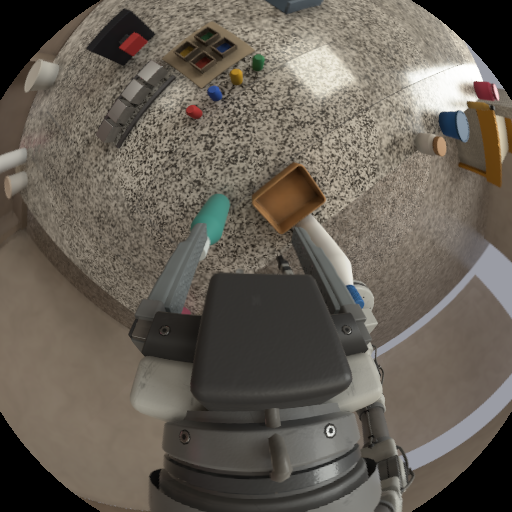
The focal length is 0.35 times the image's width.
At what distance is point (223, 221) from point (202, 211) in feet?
0.134

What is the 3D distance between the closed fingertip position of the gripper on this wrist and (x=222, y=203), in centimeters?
21.3

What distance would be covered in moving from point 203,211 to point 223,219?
0.128ft

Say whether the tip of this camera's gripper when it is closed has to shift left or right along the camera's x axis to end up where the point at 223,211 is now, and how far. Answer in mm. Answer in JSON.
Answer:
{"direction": "left", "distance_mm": 56}

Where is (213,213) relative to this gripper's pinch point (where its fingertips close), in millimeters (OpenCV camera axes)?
(-65, -49, 122)

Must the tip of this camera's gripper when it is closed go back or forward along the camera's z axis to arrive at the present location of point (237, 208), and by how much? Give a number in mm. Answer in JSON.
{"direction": "forward", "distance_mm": 273}

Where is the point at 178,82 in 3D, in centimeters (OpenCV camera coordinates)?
(-17.8, -39.9, 24.9)

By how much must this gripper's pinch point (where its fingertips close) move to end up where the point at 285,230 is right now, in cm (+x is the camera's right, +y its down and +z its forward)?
(7.5, -3.8, 25.3)

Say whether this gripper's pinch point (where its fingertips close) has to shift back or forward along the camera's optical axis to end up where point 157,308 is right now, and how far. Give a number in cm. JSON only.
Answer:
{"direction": "back", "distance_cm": 9.6}

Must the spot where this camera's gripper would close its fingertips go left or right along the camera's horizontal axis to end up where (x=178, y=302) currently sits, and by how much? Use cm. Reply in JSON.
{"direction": "left", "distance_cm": 3.6}

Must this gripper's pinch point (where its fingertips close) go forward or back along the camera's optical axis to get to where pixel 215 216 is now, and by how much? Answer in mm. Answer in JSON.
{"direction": "forward", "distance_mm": 117}

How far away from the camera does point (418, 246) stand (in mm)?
1485

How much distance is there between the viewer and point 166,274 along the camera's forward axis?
9.4 cm

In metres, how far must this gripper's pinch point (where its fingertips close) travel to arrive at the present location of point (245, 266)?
0.376

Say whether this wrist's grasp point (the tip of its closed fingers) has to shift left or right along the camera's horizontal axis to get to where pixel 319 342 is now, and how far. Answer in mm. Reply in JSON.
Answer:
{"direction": "right", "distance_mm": 19}

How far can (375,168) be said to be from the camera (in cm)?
38.0

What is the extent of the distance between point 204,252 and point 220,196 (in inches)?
7.69

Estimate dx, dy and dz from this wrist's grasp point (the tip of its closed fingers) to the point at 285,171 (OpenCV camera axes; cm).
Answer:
(7.0, -16.2, 19.3)

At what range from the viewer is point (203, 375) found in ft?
0.084

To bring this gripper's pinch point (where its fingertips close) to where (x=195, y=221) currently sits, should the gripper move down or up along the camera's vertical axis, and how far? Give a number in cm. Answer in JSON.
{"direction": "up", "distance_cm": 3.3}
